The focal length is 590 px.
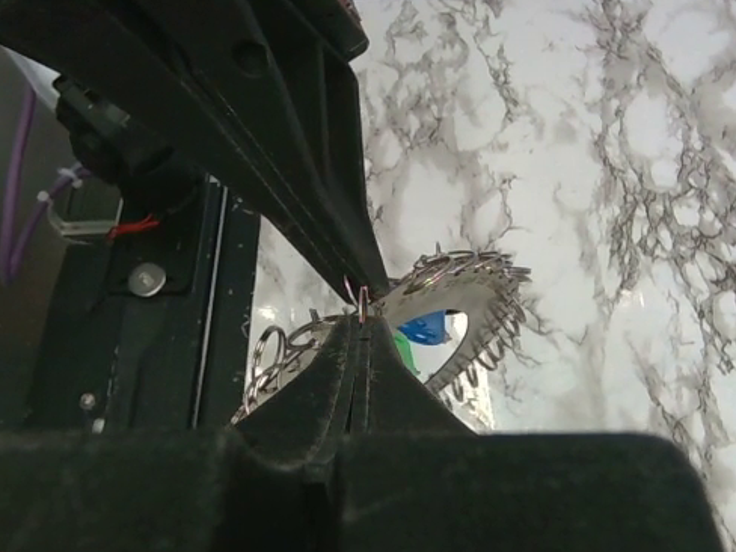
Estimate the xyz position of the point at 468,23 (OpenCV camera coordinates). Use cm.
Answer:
(10.5, -26.4, 60.3)

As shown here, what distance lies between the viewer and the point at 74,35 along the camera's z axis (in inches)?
5.03

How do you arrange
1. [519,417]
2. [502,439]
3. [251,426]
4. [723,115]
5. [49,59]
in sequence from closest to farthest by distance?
[502,439], [251,426], [49,59], [519,417], [723,115]

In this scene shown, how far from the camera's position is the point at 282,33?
0.169m

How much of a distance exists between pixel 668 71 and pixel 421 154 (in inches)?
10.31

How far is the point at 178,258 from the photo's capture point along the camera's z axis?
1.608ft

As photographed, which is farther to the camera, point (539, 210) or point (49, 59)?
point (539, 210)

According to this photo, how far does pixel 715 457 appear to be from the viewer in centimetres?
39.6

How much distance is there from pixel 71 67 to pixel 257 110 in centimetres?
4.2

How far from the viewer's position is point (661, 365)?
1.399 feet

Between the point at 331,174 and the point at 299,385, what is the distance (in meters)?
0.095

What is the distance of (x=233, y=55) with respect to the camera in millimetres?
140

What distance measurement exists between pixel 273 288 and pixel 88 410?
6.31 inches

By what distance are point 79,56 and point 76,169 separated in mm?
461

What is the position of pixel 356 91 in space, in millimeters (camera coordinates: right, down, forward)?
(-4, -63, 198)

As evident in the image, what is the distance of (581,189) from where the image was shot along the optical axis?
1.642 feet

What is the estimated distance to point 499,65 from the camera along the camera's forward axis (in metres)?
0.573

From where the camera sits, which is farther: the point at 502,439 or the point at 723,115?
the point at 723,115

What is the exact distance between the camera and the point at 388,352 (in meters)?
0.117

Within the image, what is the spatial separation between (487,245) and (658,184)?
16.2 centimetres

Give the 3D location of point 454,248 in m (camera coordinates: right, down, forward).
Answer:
(0.071, -0.023, 0.483)

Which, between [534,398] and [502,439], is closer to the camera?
[502,439]

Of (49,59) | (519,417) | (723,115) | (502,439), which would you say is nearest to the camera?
(502,439)
